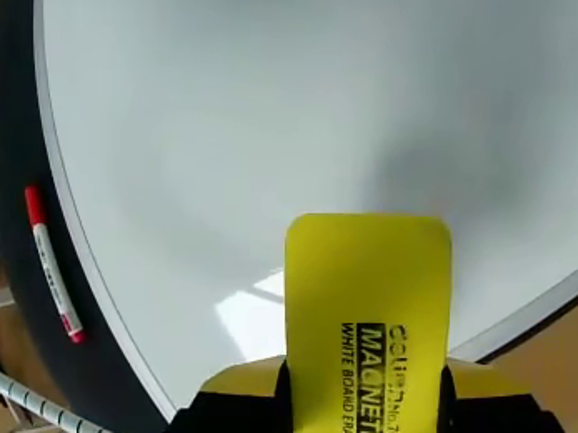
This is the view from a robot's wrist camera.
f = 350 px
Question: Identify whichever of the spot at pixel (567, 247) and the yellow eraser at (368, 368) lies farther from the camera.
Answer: The spot at pixel (567, 247).

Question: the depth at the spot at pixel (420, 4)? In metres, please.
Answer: 0.197 m.

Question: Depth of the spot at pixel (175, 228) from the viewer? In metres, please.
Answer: 0.235 m.

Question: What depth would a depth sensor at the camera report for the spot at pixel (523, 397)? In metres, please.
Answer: 0.063 m.

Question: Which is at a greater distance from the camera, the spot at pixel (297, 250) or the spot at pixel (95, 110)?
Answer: The spot at pixel (95, 110).

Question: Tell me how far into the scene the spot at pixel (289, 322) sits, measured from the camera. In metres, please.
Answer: 0.092 m.

